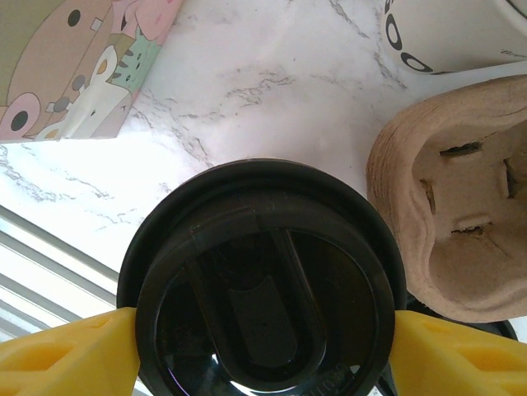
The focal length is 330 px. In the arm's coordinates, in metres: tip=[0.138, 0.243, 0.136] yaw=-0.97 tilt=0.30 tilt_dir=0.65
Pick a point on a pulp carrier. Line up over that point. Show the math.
Pulp carrier: pixel (461, 231)
Spot straight below the gripper: (264, 324)
Gap right in the picture ≈ 0.109 m
Gap up in the picture ≈ 0.004 m
Picture right, in the arm's axes = (cos(yaw), sin(yaw)) = (cos(-0.97), sin(-0.97)) = (0.565, -0.825)
Picture up, in the arm's axes = (-sin(yaw), cos(yaw)) = (0.825, 0.565)
Move = gap right × picture right + gap up × picture up = 0.109 × (0.565, -0.825) + 0.004 × (0.825, 0.565) = (0.065, -0.088) m
Goal = tip + move = (0.138, 0.243) + (0.065, -0.088) = (0.203, 0.155) m
Distance to move = √(0.065² + (-0.088)²) = 0.109 m
Lined up already (within 0.02 m)? 0.109 ≥ 0.02, so no
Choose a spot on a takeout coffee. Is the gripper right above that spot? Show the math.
Takeout coffee: pixel (262, 280)
Spot straight below the gripper: (264, 324)
Gap right in the picture ≈ -0.001 m
Gap up in the picture ≈ 0.015 m
Picture right, in the arm's axes = (cos(yaw), sin(yaw)) = (cos(-0.97), sin(-0.97)) = (0.565, -0.825)
Picture up, in the arm's axes = (-sin(yaw), cos(yaw)) = (0.825, 0.565)
Move = gap right × picture right + gap up × picture up = -0.001 × (0.565, -0.825) + 0.015 × (0.825, 0.565) = (0.012, 0.009) m
Goal = tip + move = (0.138, 0.243) + (0.012, 0.009) = (0.150, 0.252) m
Distance to move = √(0.012² + 0.009²) = 0.015 m
Lined up (within 0.02 m)? 0.015 < 0.02, so yes
